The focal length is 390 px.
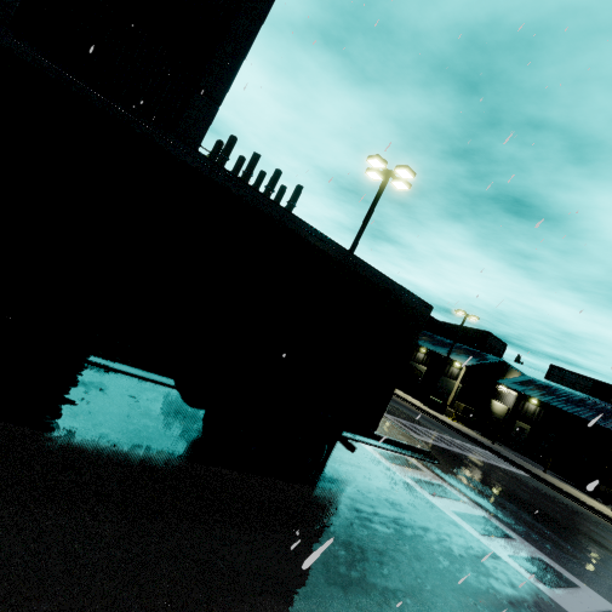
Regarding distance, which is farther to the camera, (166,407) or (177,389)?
(177,389)

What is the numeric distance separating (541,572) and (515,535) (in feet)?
6.59

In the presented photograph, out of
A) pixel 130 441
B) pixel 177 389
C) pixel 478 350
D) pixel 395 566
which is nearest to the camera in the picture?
pixel 130 441

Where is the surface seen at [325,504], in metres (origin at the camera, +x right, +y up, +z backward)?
(0.28, -3.38, -6.84)

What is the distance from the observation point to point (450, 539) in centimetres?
831

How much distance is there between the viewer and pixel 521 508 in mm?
15164

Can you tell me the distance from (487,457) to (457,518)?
17.7m

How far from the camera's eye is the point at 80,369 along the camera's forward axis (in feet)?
22.7

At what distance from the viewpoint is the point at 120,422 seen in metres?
5.84

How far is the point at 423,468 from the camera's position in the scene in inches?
528

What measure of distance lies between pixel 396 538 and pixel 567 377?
5058 centimetres

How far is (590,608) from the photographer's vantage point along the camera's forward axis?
28.4ft

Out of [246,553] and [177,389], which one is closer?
[246,553]

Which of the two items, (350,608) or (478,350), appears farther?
(478,350)

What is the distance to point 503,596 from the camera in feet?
23.1

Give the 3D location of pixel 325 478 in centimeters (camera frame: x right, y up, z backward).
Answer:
(33, -346, -803)

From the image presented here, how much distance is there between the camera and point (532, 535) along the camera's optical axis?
12.1 metres

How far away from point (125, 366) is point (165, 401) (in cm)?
133

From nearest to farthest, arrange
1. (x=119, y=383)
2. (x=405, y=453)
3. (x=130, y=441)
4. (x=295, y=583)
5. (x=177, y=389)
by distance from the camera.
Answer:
1. (x=295, y=583)
2. (x=130, y=441)
3. (x=119, y=383)
4. (x=177, y=389)
5. (x=405, y=453)

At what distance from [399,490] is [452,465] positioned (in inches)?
312

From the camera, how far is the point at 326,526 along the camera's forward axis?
6.13 m

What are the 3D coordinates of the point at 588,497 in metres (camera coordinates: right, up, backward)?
(20.29, -14.00, -31.11)

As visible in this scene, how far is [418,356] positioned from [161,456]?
5008 cm
